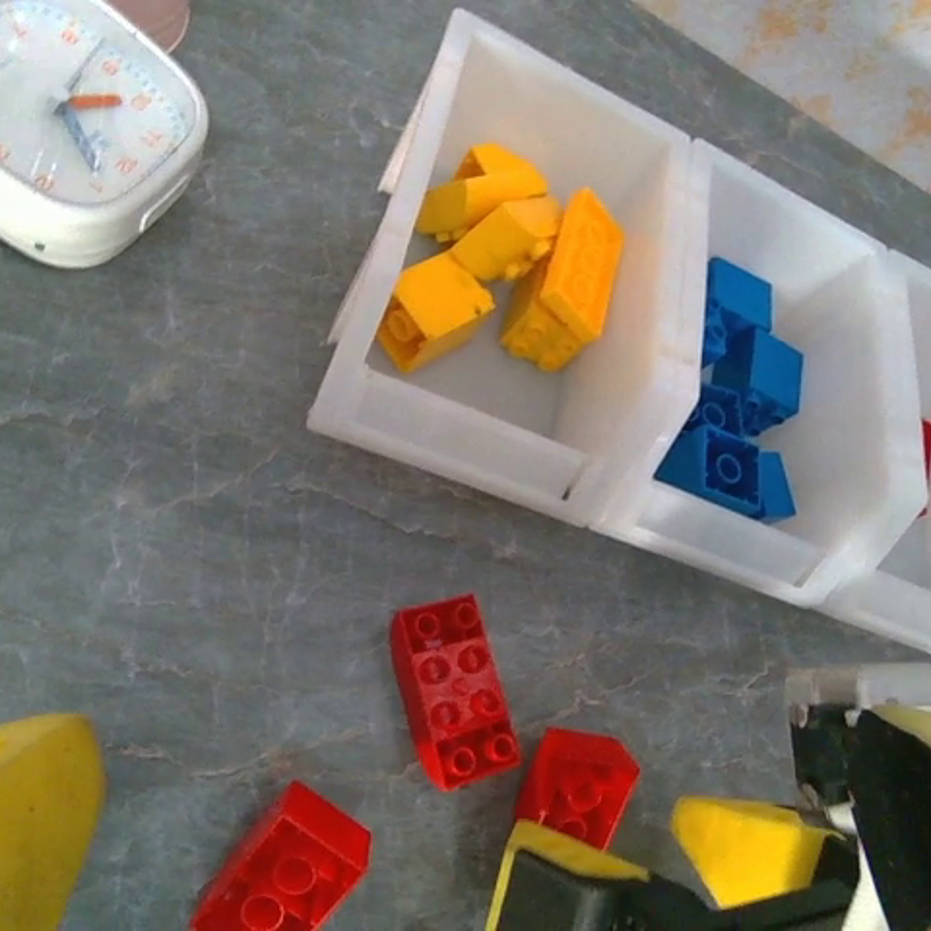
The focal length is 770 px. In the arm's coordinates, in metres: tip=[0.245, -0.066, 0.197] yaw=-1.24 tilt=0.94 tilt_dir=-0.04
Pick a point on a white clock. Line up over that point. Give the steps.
White clock: pixel (43, 117)
Where the gripper would land: (224, 776)
Error right in the picture ≈ -0.093 m
Error up in the picture ≈ 0.217 m
Picture right, in the arm's axes = (cos(yaw), sin(yaw)) = (cos(-1.24), sin(-1.24)) = (0.325, -0.946)
Picture up, in the arm's axes = (-sin(yaw), cos(yaw)) = (0.946, 0.325)
Move = error right × picture right + error up × picture up = -0.093 × (0.325, -0.946) + 0.217 × (0.946, 0.325) = (0.175, 0.159) m
Target = tip + move = (0.245, -0.066) + (0.175, 0.159) = (0.420, 0.093) m
Distance to move = √(0.175² + 0.159²) = 0.236 m
Lined up before the move (within 0.02 m)? 0.236 ≥ 0.02, so no
